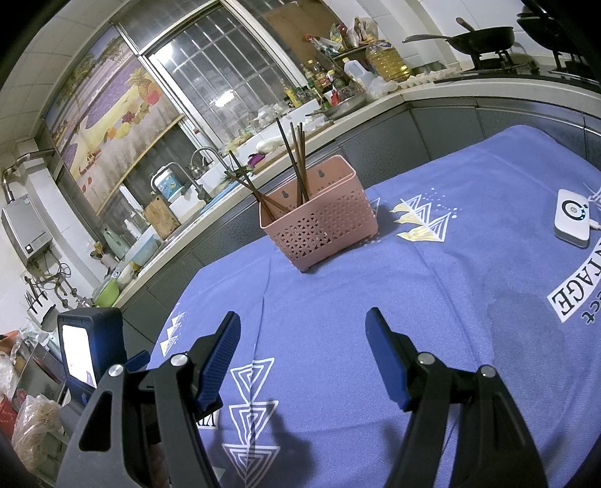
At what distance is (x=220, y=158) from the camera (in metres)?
1.145

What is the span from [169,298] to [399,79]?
161.0 centimetres

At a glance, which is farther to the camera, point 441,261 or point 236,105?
point 236,105

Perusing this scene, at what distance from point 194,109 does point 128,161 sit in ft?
1.901

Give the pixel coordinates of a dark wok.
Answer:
(484, 38)

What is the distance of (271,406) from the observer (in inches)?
9.41

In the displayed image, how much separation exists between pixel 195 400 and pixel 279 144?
1.276m

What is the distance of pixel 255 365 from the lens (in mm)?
296

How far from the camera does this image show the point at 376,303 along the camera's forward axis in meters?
0.267

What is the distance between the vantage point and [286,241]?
36.1cm

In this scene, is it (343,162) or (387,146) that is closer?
(343,162)

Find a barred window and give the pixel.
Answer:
[222, 71]

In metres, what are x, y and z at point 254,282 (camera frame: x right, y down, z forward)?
(-0.100, 0.050, 0.463)

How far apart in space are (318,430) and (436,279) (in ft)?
0.695

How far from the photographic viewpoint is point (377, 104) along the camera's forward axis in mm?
747

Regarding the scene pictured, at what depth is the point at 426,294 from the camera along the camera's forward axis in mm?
233

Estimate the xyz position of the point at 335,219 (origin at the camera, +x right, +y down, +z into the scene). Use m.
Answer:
(0.048, -0.057, 0.346)

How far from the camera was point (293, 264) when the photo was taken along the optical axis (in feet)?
1.411

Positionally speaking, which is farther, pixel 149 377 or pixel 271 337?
pixel 271 337

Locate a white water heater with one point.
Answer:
(24, 229)

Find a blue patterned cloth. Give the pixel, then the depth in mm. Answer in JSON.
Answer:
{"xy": [375, 300], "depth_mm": 272}

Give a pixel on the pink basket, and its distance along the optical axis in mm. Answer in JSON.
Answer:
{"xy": [319, 225], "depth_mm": 347}

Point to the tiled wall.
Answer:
(432,24)
